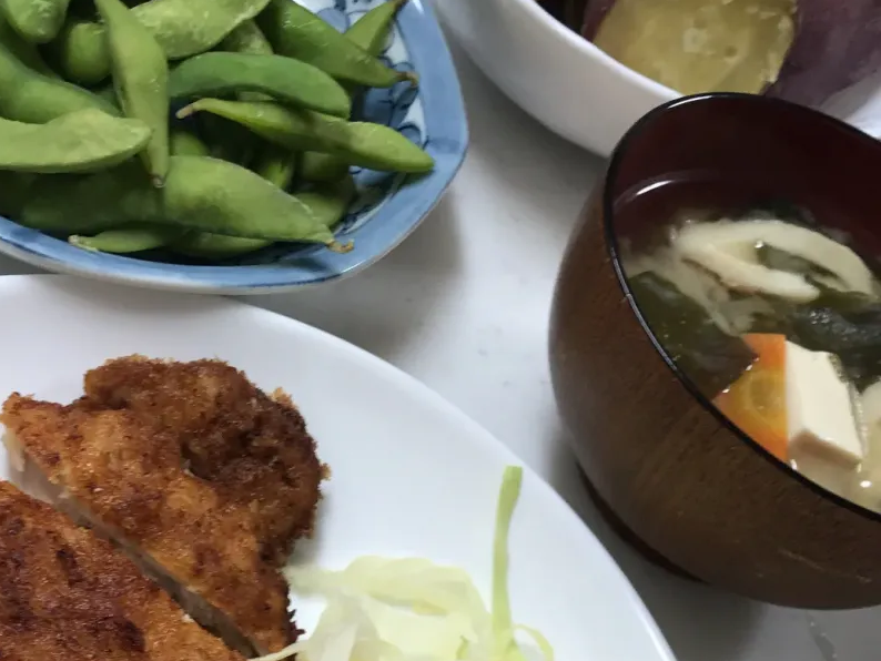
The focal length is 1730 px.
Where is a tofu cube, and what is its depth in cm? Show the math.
Position in the image: (820, 409)
Endpoints: (798, 344), (839, 466)
Apparent size = √((839 − 798)² + (466 − 344)²) = 129 px
Real size ≈ 2.3 cm
Distance from the camera = focal length × real size ÷ apparent size = 1730 × 2.3 ÷ 129 = 30.8 cm
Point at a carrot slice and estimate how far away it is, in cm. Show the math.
Position in the image: (760, 396)
Endpoints: (760, 334), (768, 451)
Apparent size = √((768 − 760)² + (451 − 334)²) = 117 px
Real size ≈ 2.1 cm
Distance from the camera = focal length × real size ÷ apparent size = 1730 × 2.1 ÷ 117 = 31.1 cm
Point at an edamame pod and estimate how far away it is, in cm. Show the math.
Position in the image: (171, 203)
Endpoints: (27, 201), (324, 226)
Apparent size = √((324 − 27)² + (226 − 201)²) = 298 px
Real size ≈ 5.7 cm
Distance from the camera = focal length × real size ÷ apparent size = 1730 × 5.7 ÷ 298 = 33.1 cm
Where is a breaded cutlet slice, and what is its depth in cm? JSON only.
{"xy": [101, 609], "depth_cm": 30.1}
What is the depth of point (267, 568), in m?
0.317
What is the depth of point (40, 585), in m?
0.300
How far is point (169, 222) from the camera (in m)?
0.332
